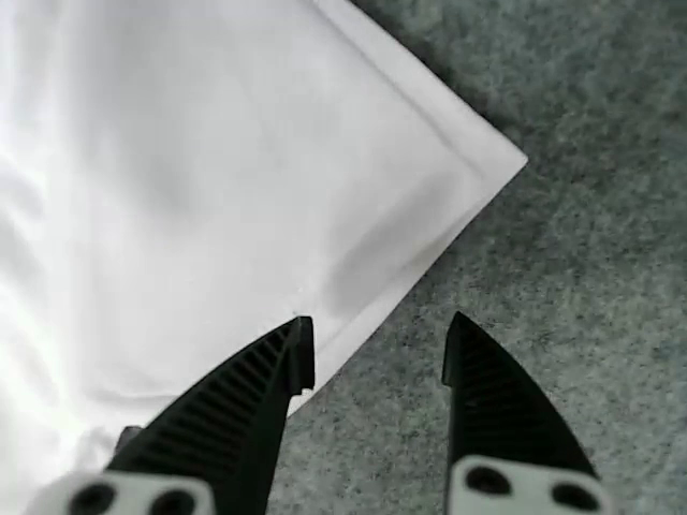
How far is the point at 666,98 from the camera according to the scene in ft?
0.419

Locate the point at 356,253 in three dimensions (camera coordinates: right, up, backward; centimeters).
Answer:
(0.8, 0.0, -14.8)

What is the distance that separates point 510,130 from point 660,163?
0.136 ft

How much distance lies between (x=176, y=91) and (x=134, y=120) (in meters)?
0.015

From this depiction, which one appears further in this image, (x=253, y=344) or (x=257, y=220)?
(x=257, y=220)

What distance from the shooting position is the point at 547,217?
0.140 meters

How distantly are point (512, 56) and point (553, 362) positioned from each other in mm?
93

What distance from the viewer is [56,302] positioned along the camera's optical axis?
0.161 m

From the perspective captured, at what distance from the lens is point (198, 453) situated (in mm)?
85

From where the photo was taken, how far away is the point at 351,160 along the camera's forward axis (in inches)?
5.48

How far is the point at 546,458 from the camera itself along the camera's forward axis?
8.0cm

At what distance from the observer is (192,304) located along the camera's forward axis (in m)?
0.157

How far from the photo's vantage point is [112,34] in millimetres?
133

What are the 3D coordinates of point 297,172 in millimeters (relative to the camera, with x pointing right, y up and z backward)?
(-9, 23, -141)

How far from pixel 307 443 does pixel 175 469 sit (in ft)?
0.314

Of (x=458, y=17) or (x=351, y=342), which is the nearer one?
(x=458, y=17)
